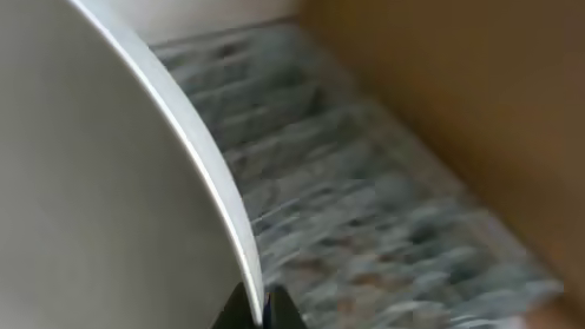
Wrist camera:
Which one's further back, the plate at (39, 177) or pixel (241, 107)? Pixel (241, 107)
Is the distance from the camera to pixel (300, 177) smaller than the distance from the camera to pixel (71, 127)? No
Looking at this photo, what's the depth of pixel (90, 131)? 10.1 centimeters
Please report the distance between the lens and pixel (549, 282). 41.9 centimeters
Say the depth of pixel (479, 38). 47.0 centimeters
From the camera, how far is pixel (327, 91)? 54.1 centimeters
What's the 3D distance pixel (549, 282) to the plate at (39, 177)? 47.5 centimeters
